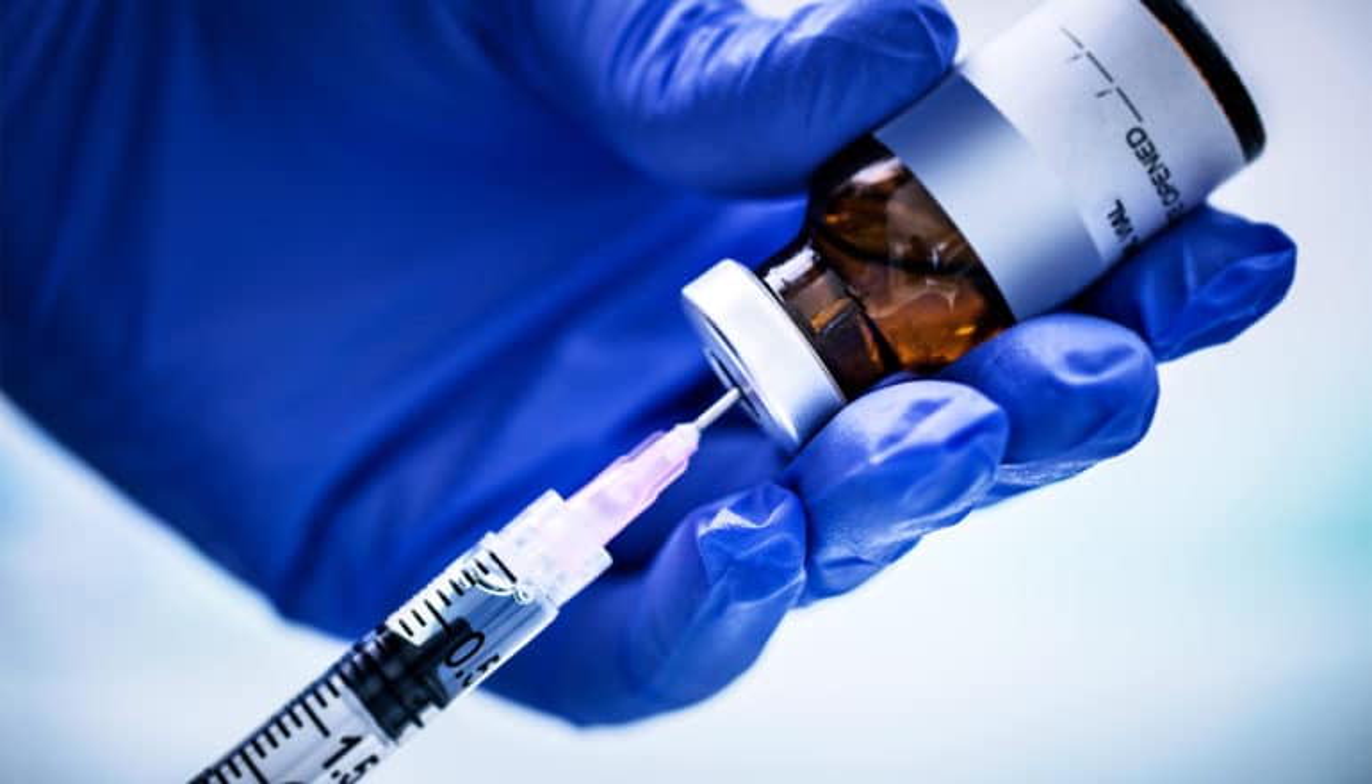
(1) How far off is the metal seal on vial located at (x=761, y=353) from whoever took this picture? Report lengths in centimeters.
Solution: 15.3
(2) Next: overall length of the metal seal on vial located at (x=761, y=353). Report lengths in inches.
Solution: 0.8
